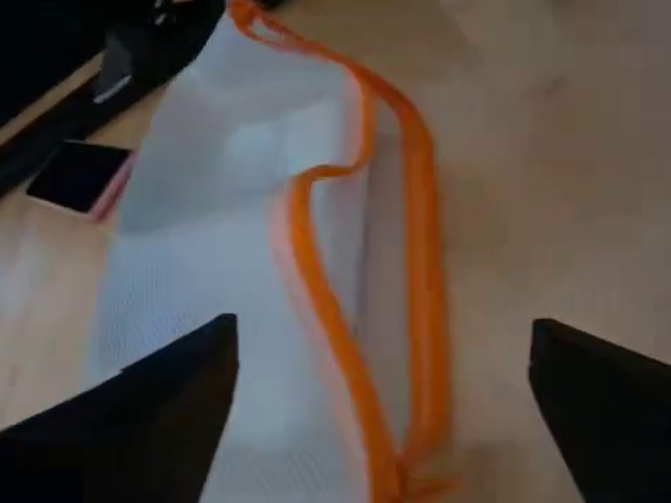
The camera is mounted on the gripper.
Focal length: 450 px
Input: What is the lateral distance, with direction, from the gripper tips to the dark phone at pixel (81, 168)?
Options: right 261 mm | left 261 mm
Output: left 261 mm
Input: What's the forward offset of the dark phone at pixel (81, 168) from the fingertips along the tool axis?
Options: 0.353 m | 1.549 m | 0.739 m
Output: 0.353 m
